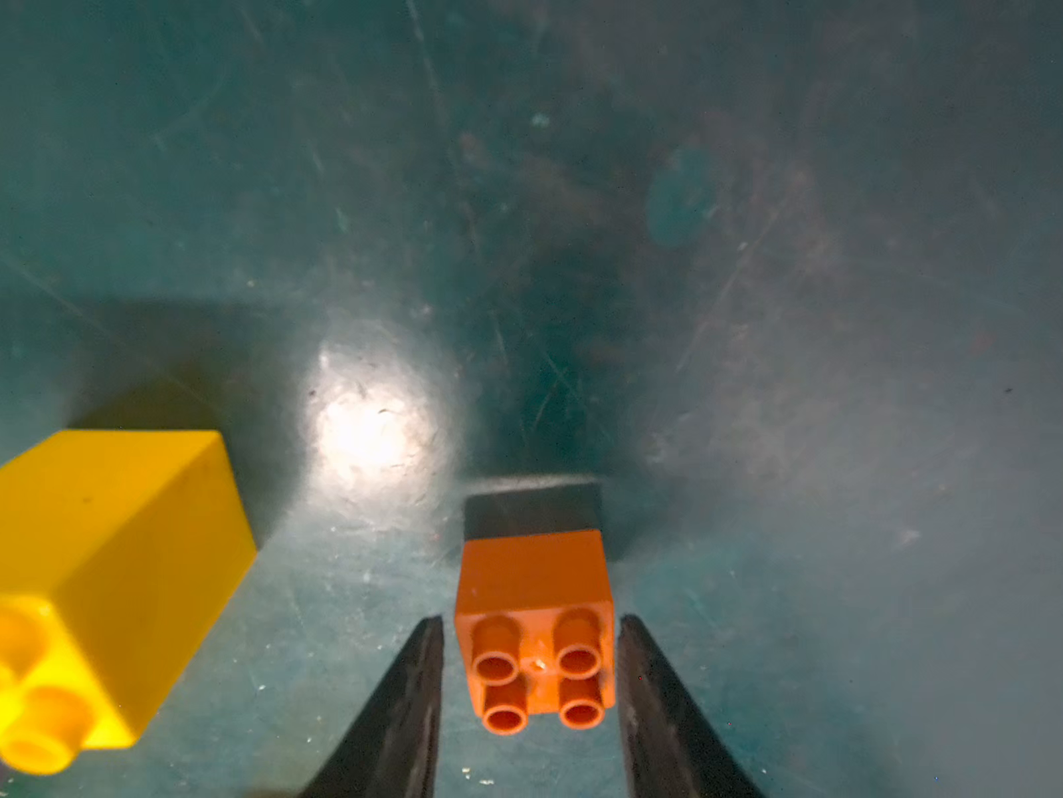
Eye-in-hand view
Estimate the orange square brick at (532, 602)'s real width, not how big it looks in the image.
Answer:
About 2.9 cm.
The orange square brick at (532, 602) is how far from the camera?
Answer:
About 8.4 cm.
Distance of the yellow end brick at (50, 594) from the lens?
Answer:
About 5.8 cm.
